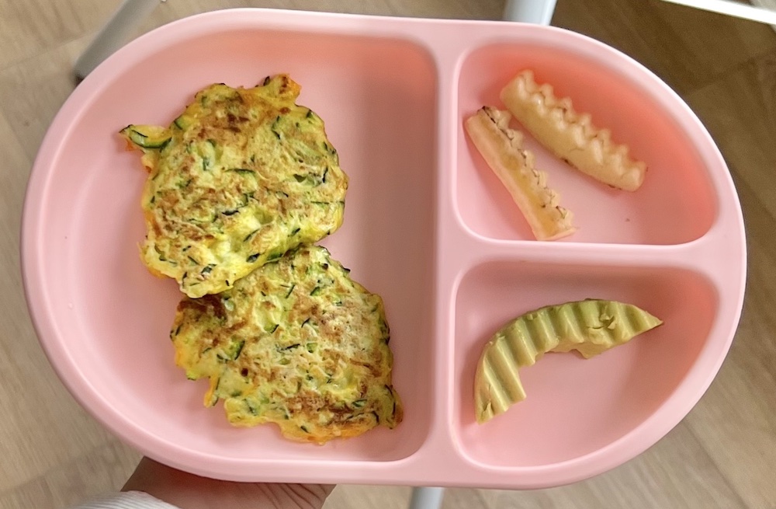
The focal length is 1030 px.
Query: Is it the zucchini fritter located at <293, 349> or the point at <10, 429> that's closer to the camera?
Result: the zucchini fritter located at <293, 349>
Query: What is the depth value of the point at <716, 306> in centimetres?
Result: 37.0 centimeters
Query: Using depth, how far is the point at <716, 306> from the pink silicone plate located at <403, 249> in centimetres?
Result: 11.5 centimeters
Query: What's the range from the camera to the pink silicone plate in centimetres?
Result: 39.0 centimeters
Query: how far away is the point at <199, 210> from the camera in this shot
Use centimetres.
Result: 37.3 centimeters
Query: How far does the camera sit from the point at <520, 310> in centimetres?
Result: 38.6 centimeters
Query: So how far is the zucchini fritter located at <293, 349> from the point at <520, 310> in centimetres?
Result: 8.5 centimeters
